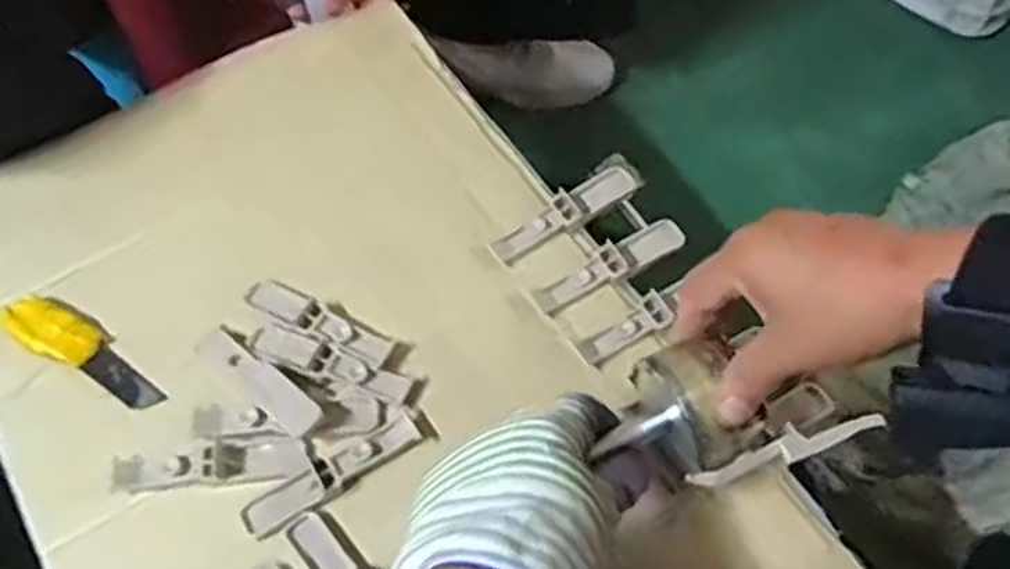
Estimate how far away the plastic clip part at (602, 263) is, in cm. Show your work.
Endpoints: (535, 302), (681, 229)
Physical size: about 9.5 cm
Size in the image = sqrt((681 - 535)^2 + (302 - 229)^2) = 163 px
Focal length: about 910 px
Distance = focal length * physical size / size in the image = 910 * 9.5 / 163 = 53.0 cm
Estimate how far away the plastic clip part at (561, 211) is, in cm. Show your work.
Endpoints: (499, 259), (633, 167)
Physical size: about 9.9 cm
Size in the image = sqrt((633 - 499)^2 + (259 - 167)^2) = 163 px
Distance = focal length * physical size / size in the image = 910 * 9.9 / 163 = 55.3 cm
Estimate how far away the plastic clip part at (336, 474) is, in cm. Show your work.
Endpoints: (247, 528), (424, 416)
Physical size: about 10.8 cm
Size in the image = sqrt((424 - 247)^2 + (528 - 416)^2) = 209 px
Distance = focal length * physical size / size in the image = 910 * 10.8 / 209 = 47.0 cm
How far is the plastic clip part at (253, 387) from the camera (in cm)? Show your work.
Endpoints: (201, 338), (315, 426)
Physical size: about 7.8 cm
Size in the image = sqrt((315 - 201)^2 + (426 - 338)^2) = 144 px
Distance = focal length * physical size / size in the image = 910 * 7.8 / 144 = 49.3 cm
